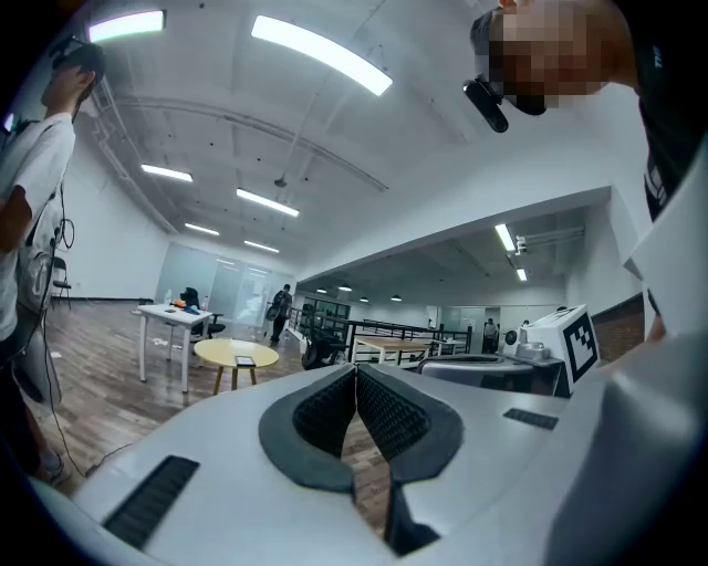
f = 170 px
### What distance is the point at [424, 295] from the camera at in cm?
Approximately 631cm.

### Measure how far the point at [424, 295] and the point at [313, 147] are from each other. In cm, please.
Approximately 598cm.

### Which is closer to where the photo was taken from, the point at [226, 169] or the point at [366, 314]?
The point at [226, 169].

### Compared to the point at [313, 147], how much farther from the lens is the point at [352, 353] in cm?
Approximately 86cm.

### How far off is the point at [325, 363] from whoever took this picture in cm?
Approximately 193cm.

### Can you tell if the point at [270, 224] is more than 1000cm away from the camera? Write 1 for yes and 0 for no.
0

